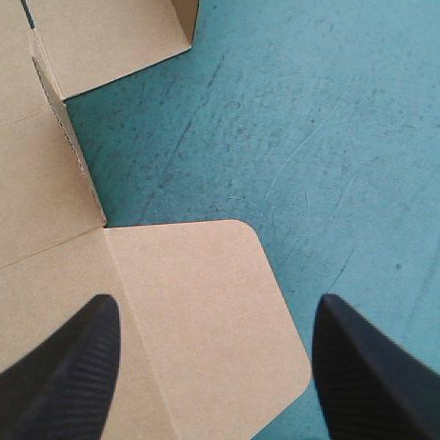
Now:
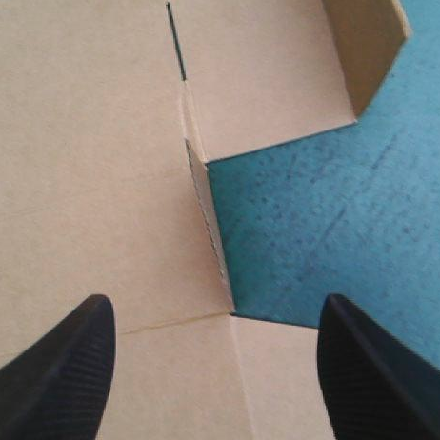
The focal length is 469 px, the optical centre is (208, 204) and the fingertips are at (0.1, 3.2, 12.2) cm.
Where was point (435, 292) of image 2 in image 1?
[267, 175]
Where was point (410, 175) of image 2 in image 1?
[238, 86]
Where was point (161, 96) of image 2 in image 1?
[12, 45]
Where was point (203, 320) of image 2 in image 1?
[79, 237]
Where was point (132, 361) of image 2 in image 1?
[15, 289]
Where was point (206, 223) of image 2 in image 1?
[73, 151]
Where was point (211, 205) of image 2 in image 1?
[74, 137]
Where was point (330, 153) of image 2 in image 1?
[172, 78]
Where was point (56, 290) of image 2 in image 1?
out of view
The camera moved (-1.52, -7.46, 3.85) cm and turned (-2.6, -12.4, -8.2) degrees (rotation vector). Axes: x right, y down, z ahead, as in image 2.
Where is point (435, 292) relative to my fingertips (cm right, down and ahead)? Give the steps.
Same point in image 1: (267, 175)
Lens distortion: small
With the camera's turn undone = (267, 175) rotated by (2.6, 12.4, 8.2) degrees = (380, 168)
Disparity in y = 168 - 292 = -124 px
Pixels from centre = 168 - 204 = -36 px
Depth = (focal length × move down - pixels from centre × move ahead) / disparity = (469 × (-7.46) - (-36) × 3.85) / (-124) = (-3498.74 - (-138.6)) / (-124) = -3360.14 / (-124) = 27.1 cm
Right of the camera = (x - centre x) × depth / focal length = (435 - 208) × 27.1 / 469 = 13.1 cm
Down from the camera = (y - centre y) × depth / focal length = (292 - 204) × 27.1 / 469 = 5.1 cm
Offset = (right, down, depth) - fingertips = (13.1, 5.1, 27.1) - (0.1, 3.2, 12.2) = (13.0, 1.9, 14.9) cm
If I closed now, would that point be between the fingertips? no
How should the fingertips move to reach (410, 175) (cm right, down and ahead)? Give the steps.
Same point in image 1: (238, 86)
Lens distortion: small
With the camera's turn undone = (238, 86) rotated by (2.6, 12.4, 8.2) degrees = (363, 71)
Disparity in y = 71 - 175 = -104 px
Pixels from centre = 71 - 204 = -133 px
Depth = (focal length × move down - pixels from centre × move ahead) / disparity = (469 × (-7.46) - (-133) × 3.85) / (-104) = (-3498.74 - (-512.05)) / (-104) = -2986.69 / (-104) = 28.7 cm
Right of the camera ≈ 12.2 cm
Down from the camera ≈ -1.7 cm
Offset = (right, down, depth) - fingertips = (12.2, -1.7, 28.7) - (0.1, 3.2, 12.2) = (12.1, -4.9, 16.5) cm
If I closed now, would that point be between the fingertips? no
